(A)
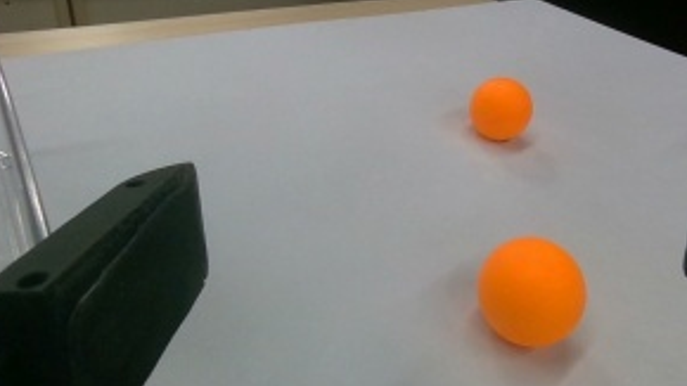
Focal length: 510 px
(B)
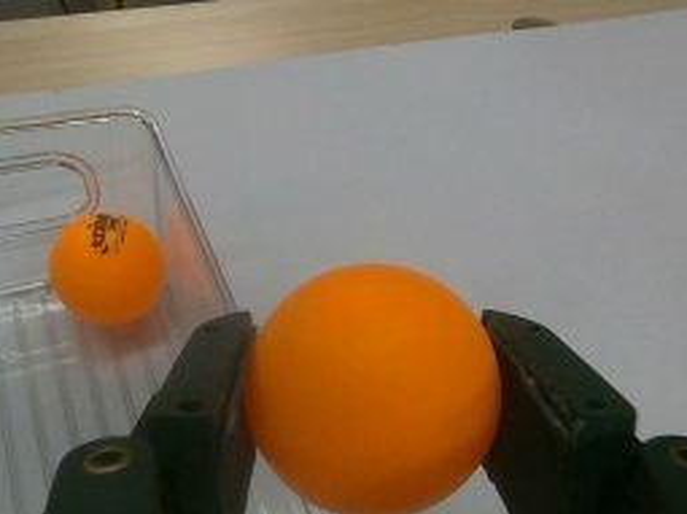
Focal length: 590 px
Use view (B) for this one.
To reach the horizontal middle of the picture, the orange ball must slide right.
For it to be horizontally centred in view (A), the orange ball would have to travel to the left.
